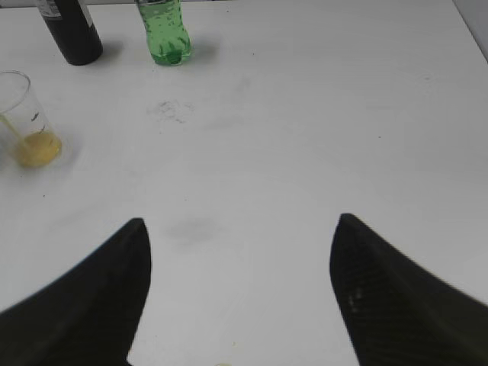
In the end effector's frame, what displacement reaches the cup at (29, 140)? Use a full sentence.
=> It's 0.230 m to the left, 0.071 m down and 0.299 m forward.
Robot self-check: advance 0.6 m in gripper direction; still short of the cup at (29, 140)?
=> nope
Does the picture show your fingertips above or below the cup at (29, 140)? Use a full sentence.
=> The fingertips appear below the cup at (29, 140) in the picture.
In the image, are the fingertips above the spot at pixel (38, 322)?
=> Yep.
